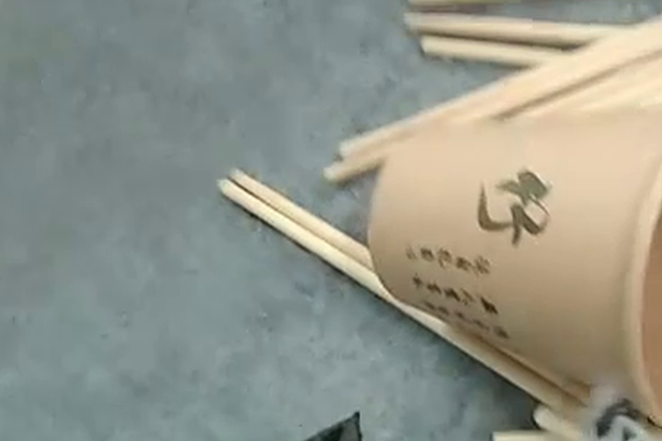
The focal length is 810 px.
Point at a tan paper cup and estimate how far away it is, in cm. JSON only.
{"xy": [623, 247], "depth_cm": 14.5}
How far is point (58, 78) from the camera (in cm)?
40.2
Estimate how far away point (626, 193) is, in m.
0.146
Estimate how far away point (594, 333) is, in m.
0.155
